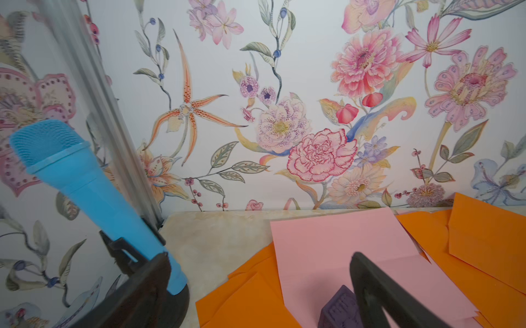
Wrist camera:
how much further forward from the jaw tips to the small dark purple block located at column 340, row 312
Use m.
0.077m forward.
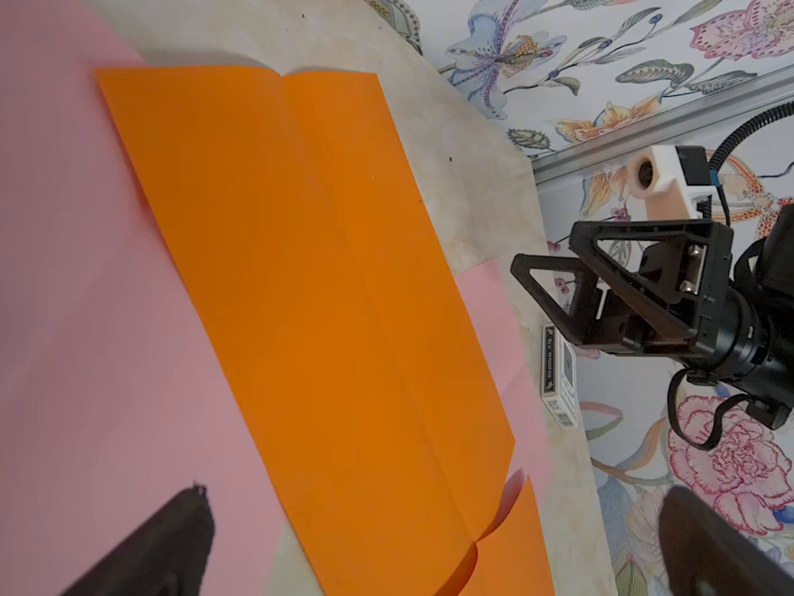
how much further forward from the jaw tips to the pink paper located at column 9, row 389
Use m.
0.030m forward.
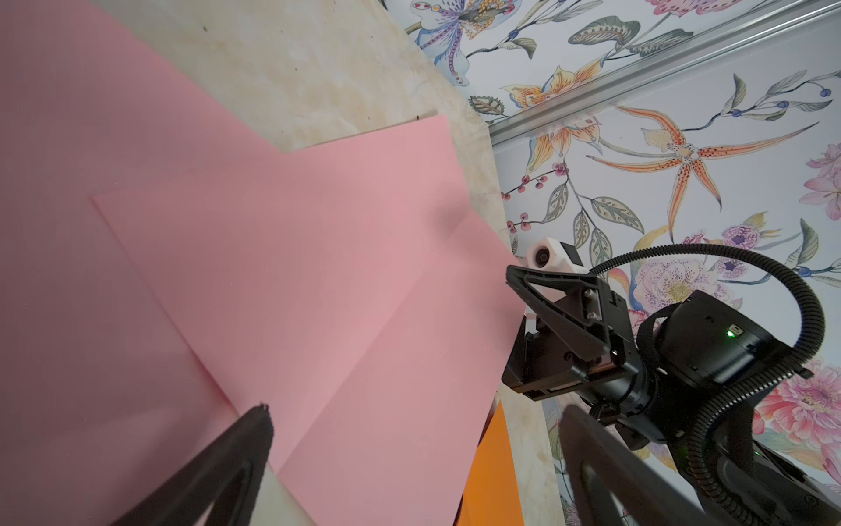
how much further forward from the jaw tips to the pink paper located at column 281, row 253
Use m.
0.054m forward.
